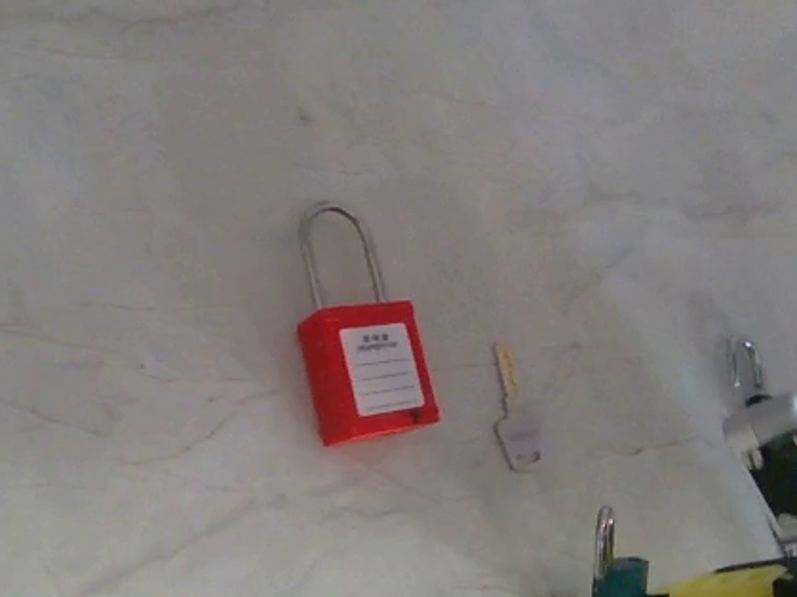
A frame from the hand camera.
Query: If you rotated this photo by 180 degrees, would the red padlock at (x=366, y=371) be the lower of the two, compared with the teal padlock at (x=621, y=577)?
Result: yes
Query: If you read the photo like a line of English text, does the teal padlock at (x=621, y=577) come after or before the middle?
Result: after
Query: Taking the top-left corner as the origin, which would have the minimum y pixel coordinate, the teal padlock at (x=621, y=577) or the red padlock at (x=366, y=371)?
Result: the red padlock
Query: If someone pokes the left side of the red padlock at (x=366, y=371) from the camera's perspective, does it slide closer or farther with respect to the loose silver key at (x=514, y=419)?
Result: closer
